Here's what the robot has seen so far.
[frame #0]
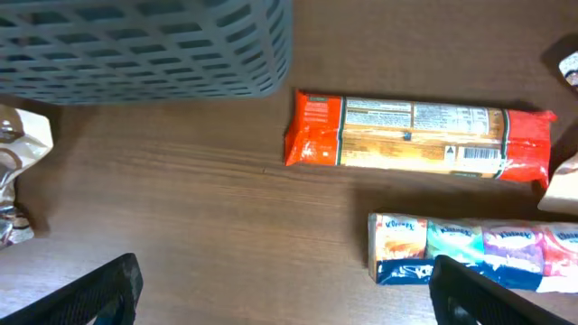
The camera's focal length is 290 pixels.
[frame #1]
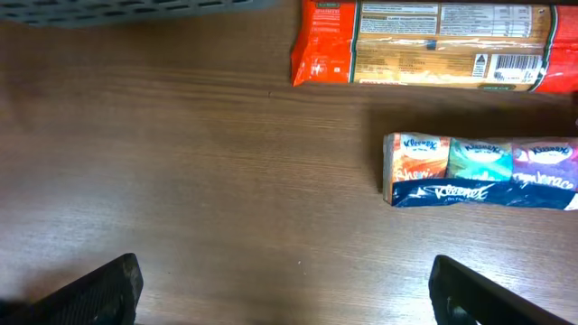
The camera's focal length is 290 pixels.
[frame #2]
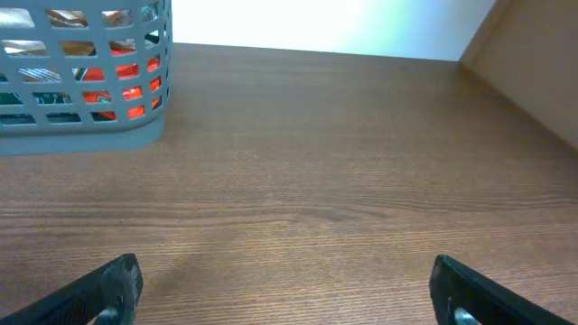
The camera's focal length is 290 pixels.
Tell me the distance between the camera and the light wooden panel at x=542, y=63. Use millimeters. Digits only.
523
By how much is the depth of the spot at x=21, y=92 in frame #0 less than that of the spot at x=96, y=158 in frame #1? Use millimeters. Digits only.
67
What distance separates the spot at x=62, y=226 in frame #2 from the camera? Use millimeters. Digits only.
250
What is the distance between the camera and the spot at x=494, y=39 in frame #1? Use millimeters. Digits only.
284
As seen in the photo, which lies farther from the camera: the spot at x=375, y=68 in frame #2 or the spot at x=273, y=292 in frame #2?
spot at x=375, y=68 in frame #2
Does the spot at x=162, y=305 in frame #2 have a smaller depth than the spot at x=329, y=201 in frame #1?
yes
